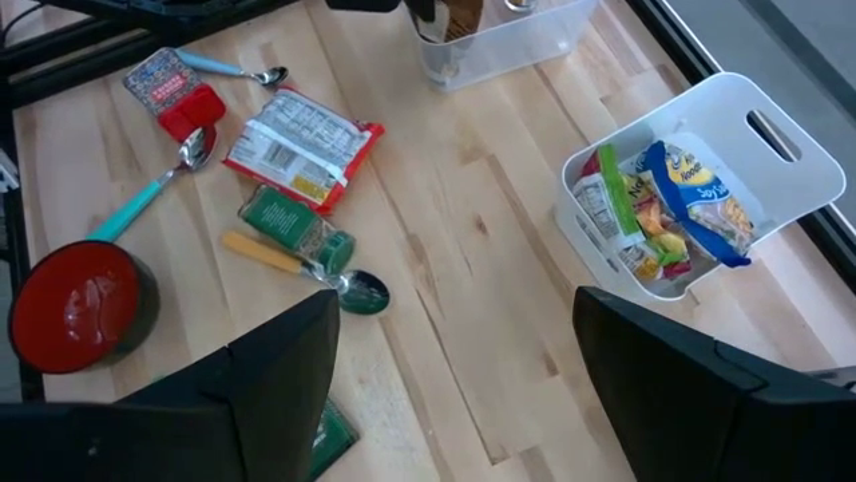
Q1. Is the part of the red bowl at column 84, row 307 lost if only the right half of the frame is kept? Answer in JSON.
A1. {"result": "yes"}

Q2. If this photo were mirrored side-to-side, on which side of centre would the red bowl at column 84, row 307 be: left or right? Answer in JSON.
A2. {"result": "right"}

